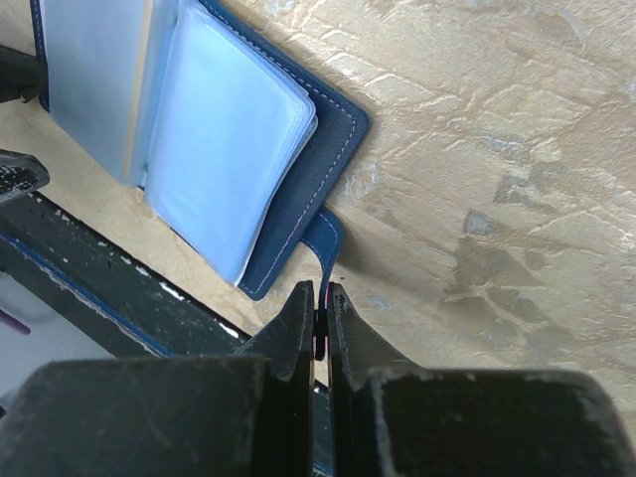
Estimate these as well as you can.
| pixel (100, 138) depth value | 180 mm |
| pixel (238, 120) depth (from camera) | 135 mm |
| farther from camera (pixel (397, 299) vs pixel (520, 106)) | Pixel (397, 299) |
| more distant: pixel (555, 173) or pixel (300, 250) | Pixel (300, 250) |
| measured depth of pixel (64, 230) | 255 mm |
